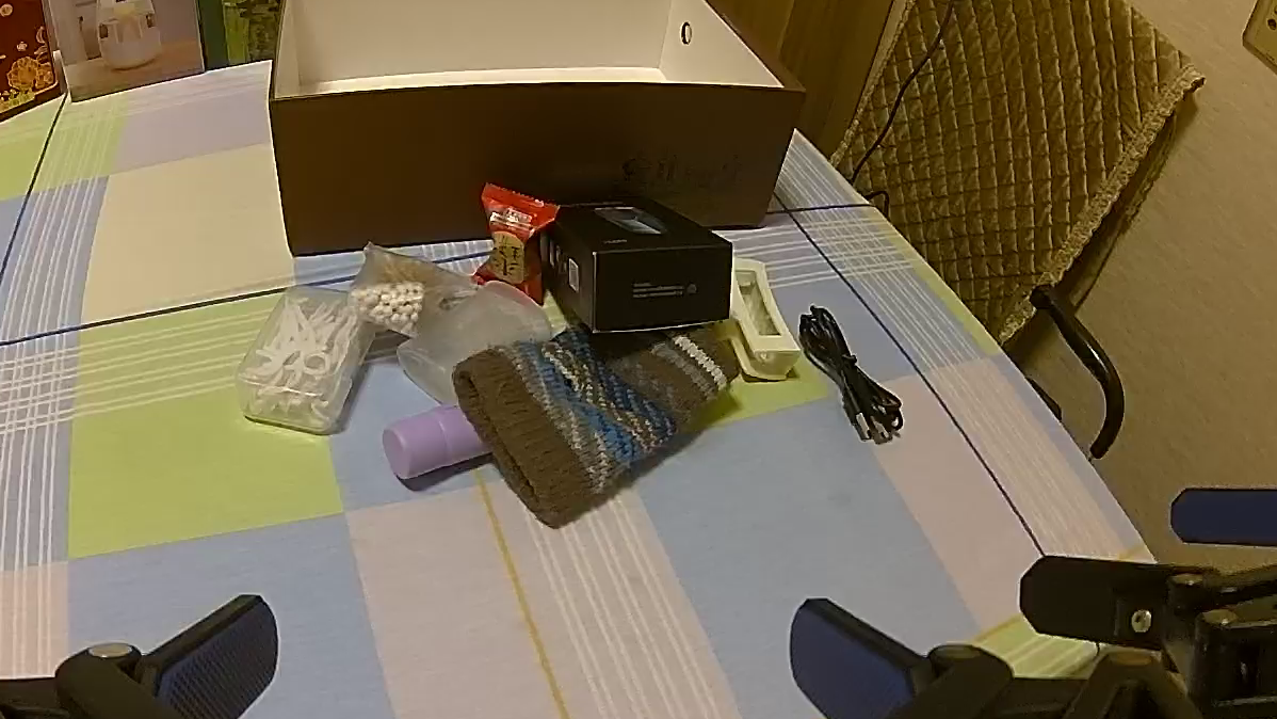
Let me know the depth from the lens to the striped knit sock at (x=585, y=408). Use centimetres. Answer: 41.1 centimetres.
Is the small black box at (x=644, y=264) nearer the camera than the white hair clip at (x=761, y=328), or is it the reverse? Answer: The small black box.
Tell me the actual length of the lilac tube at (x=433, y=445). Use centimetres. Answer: 4.6 centimetres.
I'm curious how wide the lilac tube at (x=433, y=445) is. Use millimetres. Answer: 33 millimetres.
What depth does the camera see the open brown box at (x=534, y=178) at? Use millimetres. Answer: 501 millimetres.
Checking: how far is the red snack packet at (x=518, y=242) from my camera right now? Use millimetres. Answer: 476 millimetres.
